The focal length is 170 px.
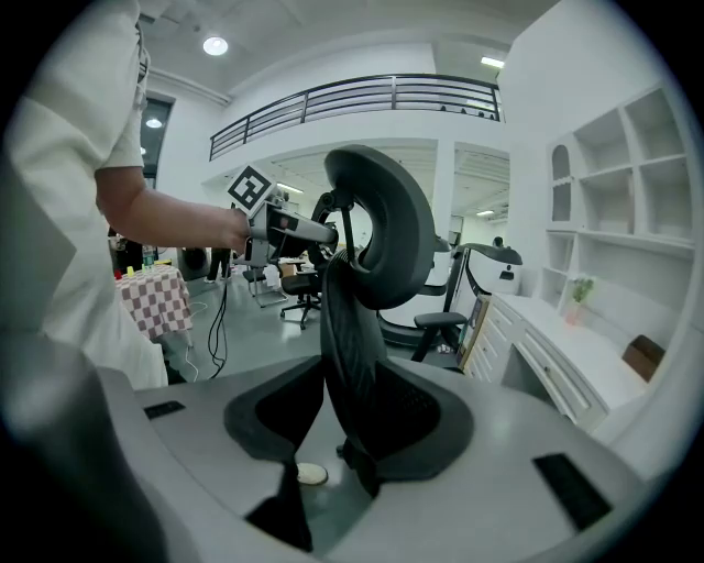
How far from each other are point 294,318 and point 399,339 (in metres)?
1.26

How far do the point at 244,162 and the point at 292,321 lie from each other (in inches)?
129.33

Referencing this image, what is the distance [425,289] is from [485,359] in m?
0.73

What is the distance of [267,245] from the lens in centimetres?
24.8

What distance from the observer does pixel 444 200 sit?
1829 millimetres

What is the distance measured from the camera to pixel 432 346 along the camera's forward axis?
1.53 metres

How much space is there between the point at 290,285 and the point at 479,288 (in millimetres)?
1894

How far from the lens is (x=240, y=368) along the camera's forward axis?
1103 mm

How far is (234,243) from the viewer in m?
0.24

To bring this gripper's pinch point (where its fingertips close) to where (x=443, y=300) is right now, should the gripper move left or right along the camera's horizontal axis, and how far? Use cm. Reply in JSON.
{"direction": "right", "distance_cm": 87.6}

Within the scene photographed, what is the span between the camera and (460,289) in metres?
1.54

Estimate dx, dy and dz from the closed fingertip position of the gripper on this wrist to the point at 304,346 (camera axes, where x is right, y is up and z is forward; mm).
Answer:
(-458, -645, 1370)

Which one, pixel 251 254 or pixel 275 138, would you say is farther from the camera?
pixel 275 138

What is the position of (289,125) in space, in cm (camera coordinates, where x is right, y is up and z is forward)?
(-116.6, 274.9, 234.6)

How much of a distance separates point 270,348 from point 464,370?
1.75 metres

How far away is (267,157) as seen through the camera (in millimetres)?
2521

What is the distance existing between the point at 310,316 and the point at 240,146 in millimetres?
3766

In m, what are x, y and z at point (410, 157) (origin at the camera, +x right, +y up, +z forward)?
(1.116, 2.241, 2.713)

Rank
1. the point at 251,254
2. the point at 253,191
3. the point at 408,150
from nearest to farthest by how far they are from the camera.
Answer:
the point at 253,191 → the point at 251,254 → the point at 408,150

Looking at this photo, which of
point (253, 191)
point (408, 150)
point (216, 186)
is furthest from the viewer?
point (216, 186)

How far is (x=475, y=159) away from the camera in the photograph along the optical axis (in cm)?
219.6

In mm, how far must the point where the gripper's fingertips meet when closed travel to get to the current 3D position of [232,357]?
1666

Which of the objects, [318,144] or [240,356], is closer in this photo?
[240,356]

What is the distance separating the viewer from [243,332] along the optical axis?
5.087 ft

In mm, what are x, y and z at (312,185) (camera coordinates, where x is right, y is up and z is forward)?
(-1245, 2778, 4750)

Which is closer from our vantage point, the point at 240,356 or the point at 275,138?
the point at 240,356

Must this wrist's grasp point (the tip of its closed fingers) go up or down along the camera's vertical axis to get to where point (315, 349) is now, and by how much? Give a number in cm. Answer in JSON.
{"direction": "down", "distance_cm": 65.8}
